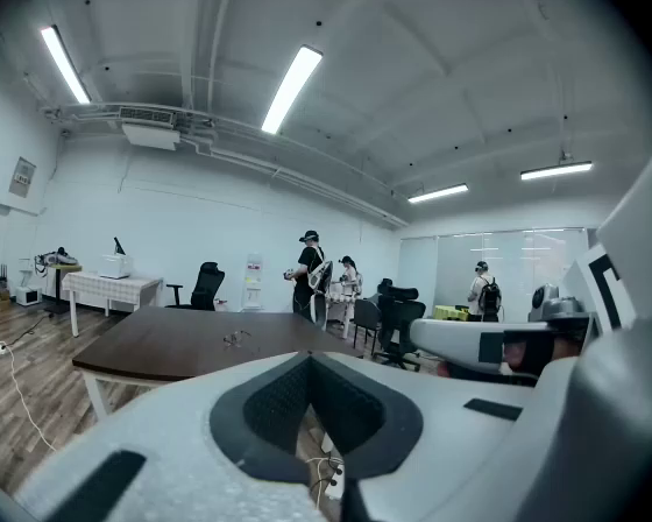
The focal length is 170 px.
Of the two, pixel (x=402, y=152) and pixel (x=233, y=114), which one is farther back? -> pixel (x=402, y=152)
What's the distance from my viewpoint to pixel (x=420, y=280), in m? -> 4.28
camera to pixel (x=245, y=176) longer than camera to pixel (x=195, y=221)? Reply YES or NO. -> YES.
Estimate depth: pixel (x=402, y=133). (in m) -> 2.73
